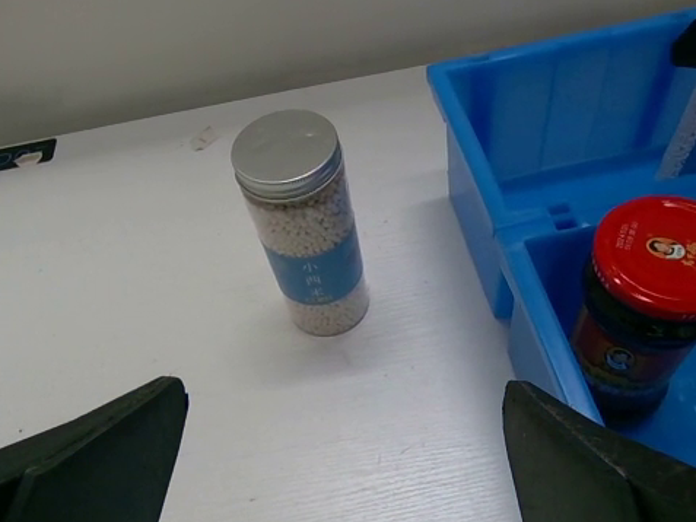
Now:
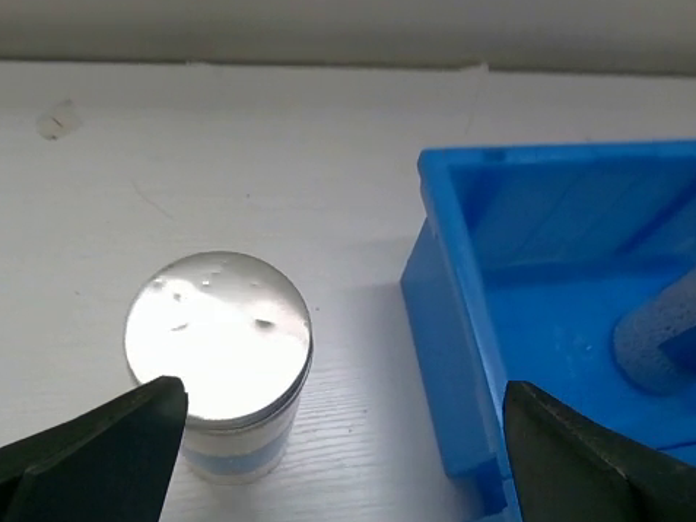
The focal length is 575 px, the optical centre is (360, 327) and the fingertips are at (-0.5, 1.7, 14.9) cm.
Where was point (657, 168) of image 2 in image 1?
[618, 45]
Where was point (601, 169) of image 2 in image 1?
[571, 56]
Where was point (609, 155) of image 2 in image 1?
[571, 43]
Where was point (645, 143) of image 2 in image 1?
[602, 30]
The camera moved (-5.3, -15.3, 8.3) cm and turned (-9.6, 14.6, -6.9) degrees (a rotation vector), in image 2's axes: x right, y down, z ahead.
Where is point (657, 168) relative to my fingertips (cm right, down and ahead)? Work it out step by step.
Same point in image 1: (618, 45)
Lens distortion: small
Without the rotation = (618, 45) rotated by (9.6, -14.6, 6.9) degrees = (509, -28)
Parallax in y = -28 - 168 = -196 px
Pixels from centre = -28 - 327 = -355 px
Depth = (focal length * move down - pixels from centre * move ahead) / parallax = (575 * (-15.3) - (-355) * 8.3) / (-196) = (-8797.5 - (-2946.5)) / (-196) = -5851 / (-196) = 29.9 cm
Right of the camera ≈ 15.6 cm
Down from the camera ≈ -8.4 cm
From the fingertips = (right, down, depth) - fingertips = (15.6, -8.4, 29.9) - (-0.5, 1.7, 14.9) = (16.1, -10.1, 15.0) cm
Between the fingers? no
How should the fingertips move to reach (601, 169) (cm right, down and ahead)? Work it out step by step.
Same point in image 1: (571, 56)
Lens distortion: small
Without the rotation = (571, 56) rotated by (9.6, -14.6, 6.9) degrees = (465, -29)
Parallax in y = -29 - 169 = -198 px
Pixels from centre = -29 - 327 = -356 px
Depth = (focal length * move down - pixels from centre * move ahead) / parallax = (575 * (-15.3) - (-356) * 8.3) / (-198) = (-8797.5 - (-2954.8)) / (-198) = -5842.7 / (-198) = 29.5 cm
Right of the camera ≈ 12.5 cm
Down from the camera ≈ -8.2 cm
From the fingertips = (right, down, depth) - fingertips = (12.5, -8.2, 29.5) - (-0.5, 1.7, 14.9) = (13.0, -9.9, 14.6) cm
Between the fingers? no
